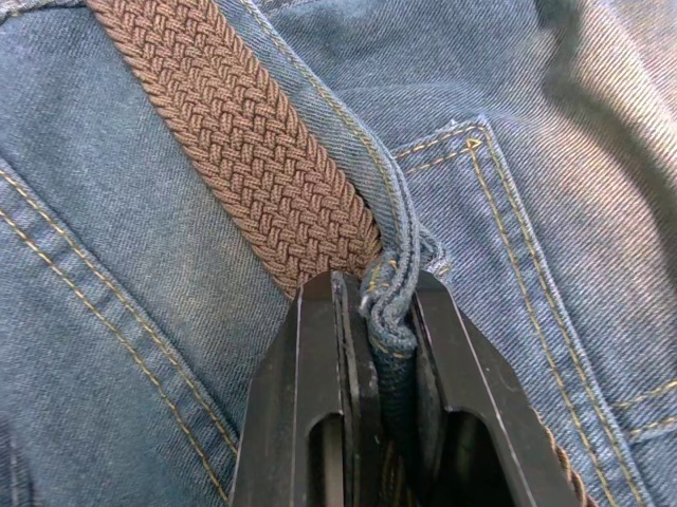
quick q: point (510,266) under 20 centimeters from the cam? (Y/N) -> Y.
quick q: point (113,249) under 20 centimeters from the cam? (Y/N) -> Y.
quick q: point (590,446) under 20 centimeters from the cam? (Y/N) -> Y.
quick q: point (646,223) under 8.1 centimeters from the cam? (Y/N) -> N.
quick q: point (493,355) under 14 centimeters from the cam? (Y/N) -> Y.
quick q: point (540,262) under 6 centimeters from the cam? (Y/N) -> N.
